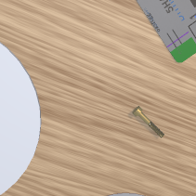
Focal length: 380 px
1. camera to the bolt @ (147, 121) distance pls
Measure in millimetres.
214
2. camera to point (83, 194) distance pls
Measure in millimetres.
223
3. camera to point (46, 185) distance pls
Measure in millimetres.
222
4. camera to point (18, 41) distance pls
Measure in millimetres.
209
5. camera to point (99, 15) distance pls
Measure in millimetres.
208
